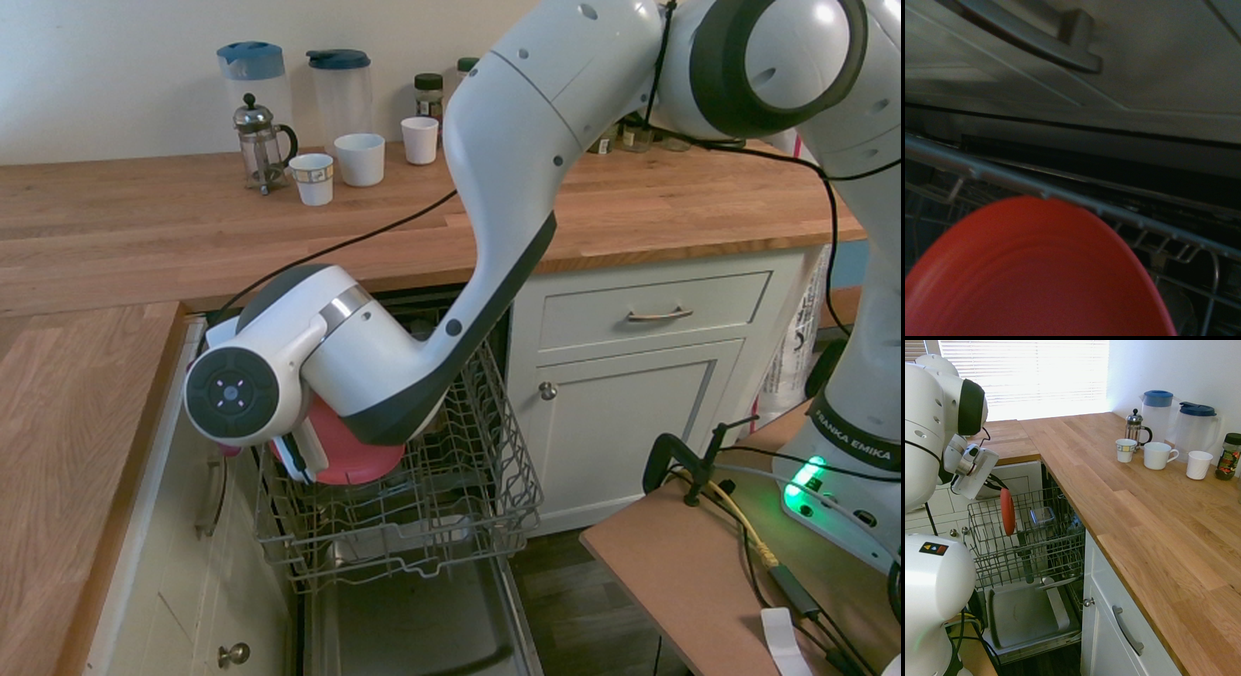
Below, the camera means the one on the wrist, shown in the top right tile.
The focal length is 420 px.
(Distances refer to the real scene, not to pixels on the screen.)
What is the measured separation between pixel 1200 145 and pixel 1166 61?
0.505ft

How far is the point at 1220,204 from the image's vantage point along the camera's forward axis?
35.3 cm

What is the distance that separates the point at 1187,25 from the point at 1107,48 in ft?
0.17

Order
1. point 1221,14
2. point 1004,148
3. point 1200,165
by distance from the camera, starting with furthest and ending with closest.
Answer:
point 1004,148, point 1200,165, point 1221,14

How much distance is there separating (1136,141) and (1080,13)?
229mm

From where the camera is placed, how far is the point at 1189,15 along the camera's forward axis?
16.6 cm

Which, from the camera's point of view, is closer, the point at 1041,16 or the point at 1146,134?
the point at 1041,16

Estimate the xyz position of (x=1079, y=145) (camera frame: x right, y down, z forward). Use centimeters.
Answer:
(0.7, -2.5, 46.3)

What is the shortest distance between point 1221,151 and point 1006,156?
0.29 metres

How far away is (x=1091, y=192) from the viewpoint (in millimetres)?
467

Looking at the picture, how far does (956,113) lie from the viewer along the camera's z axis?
1.964ft

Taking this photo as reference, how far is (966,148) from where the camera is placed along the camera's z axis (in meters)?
0.61

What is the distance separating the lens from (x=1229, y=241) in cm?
37.5

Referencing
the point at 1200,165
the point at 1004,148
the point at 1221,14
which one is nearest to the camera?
the point at 1221,14

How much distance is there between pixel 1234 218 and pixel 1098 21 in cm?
22.6

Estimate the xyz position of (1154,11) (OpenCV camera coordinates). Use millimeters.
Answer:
(33, -63, 170)

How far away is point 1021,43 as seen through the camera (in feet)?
0.56

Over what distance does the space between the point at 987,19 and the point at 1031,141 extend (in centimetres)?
36.4

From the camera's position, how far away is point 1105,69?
0.25m

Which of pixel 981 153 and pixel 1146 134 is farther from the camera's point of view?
pixel 981 153

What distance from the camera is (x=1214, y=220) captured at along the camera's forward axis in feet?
1.21

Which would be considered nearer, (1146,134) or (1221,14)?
(1221,14)

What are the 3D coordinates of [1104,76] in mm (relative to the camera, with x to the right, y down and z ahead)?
(19, -56, 259)
